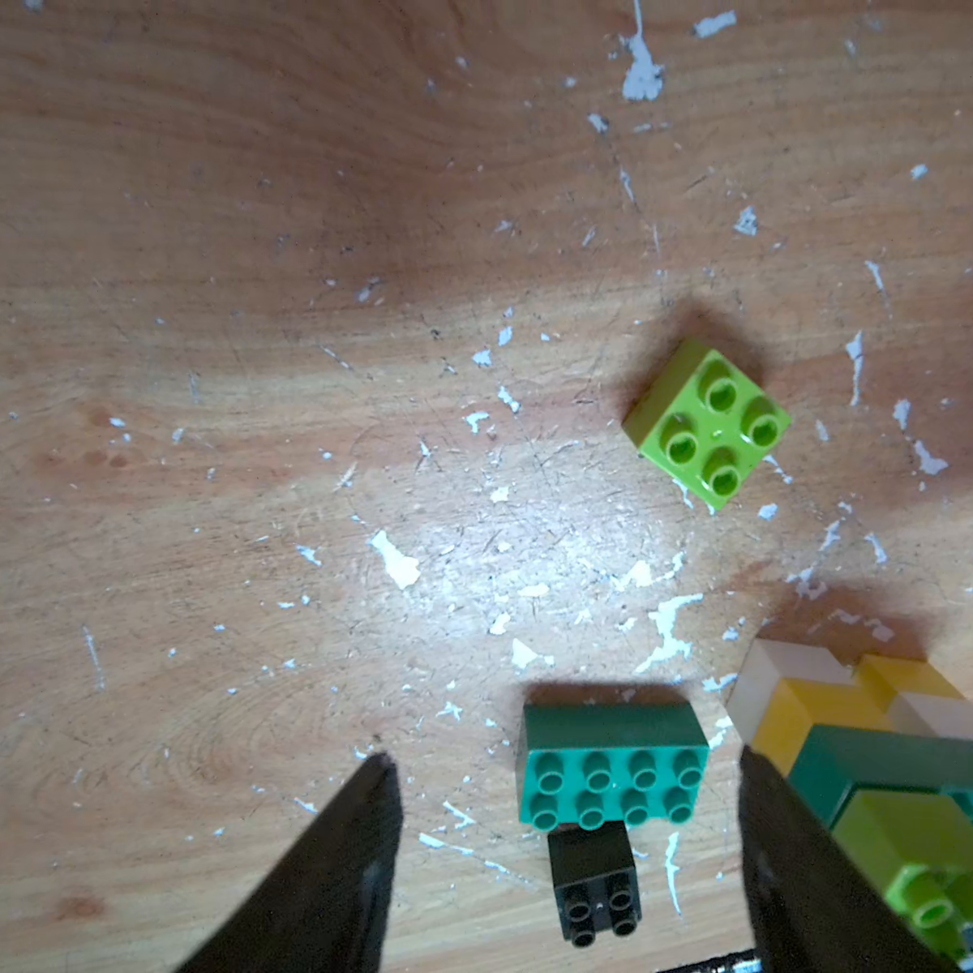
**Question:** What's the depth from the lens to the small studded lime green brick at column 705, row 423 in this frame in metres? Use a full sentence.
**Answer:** Measured from the camera, the small studded lime green brick at column 705, row 423 is 0.146m away.

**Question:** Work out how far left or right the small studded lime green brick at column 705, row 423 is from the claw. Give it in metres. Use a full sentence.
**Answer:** To line the gripper up with the small studded lime green brick at column 705, row 423, it needs to move 0.039m right.

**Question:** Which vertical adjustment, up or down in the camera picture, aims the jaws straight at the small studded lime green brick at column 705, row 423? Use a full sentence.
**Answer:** In the camera picture, the vertical way to aim at the small studded lime green brick at column 705, row 423 is up.

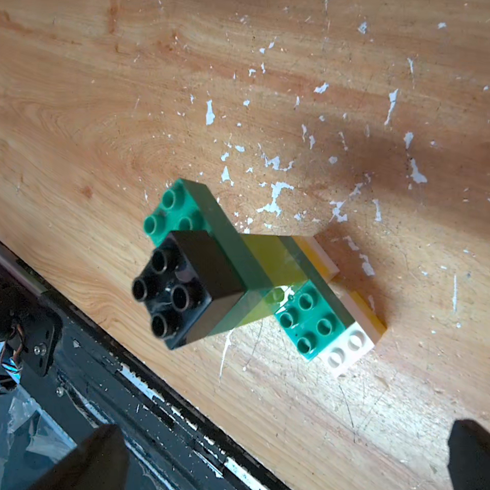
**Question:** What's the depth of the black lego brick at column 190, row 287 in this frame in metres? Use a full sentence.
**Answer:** Measured from the camera, the black lego brick at column 190, row 287 is 0.121m away.

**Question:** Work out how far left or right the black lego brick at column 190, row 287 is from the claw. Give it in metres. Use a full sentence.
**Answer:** To line the gripper up with the black lego brick at column 190, row 287, it needs to move 0.035m left.

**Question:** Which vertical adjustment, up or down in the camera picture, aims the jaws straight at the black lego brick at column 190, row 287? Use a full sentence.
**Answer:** In the camera picture, the vertical way to aim at the black lego brick at column 190, row 287 is up.

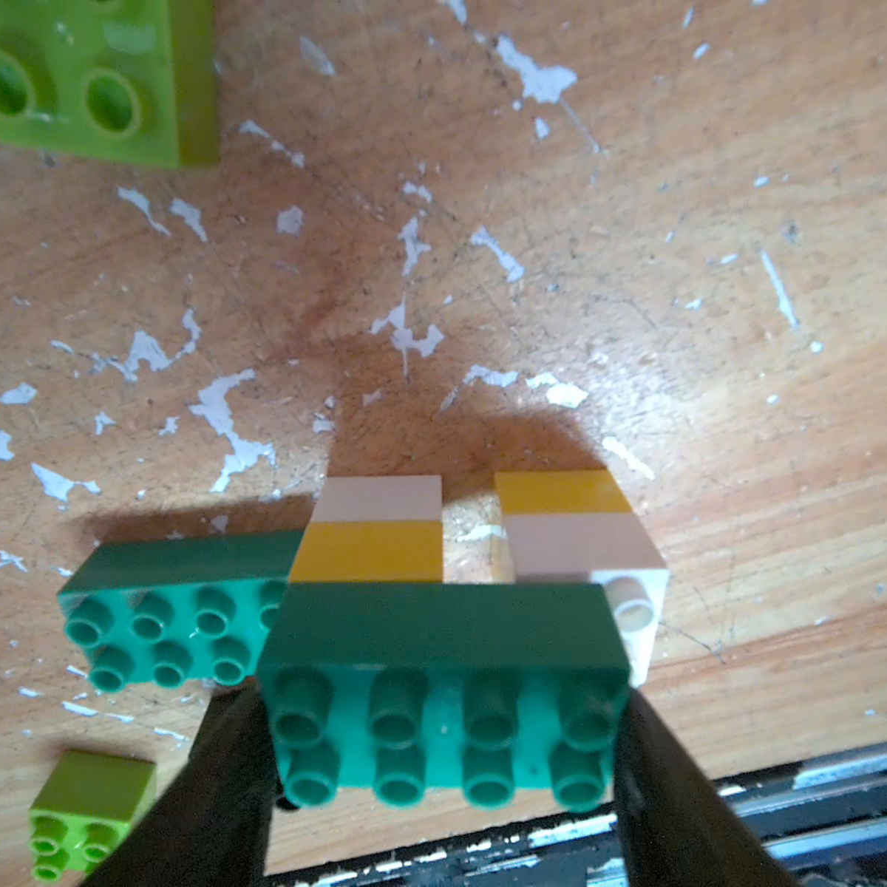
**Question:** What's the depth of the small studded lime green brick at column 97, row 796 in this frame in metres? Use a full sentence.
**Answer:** Measured from the camera, the small studded lime green brick at column 97, row 796 is 0.170m away.

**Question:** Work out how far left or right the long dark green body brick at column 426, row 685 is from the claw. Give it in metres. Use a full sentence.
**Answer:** To line the gripper up with the long dark green body brick at column 426, row 685, it needs to move 0.002m left.

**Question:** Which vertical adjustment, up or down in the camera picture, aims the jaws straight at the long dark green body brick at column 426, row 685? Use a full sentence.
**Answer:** In the camera picture, the vertical way to aim at the long dark green body brick at column 426, row 685 is up.

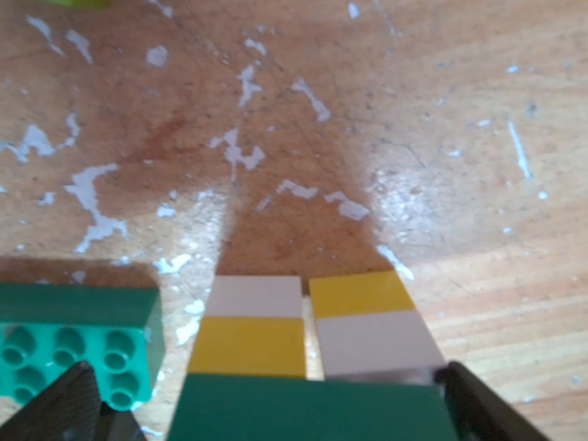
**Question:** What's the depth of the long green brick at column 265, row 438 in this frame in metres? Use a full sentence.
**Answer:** Measured from the camera, the long green brick at column 265, row 438 is 0.071m away.

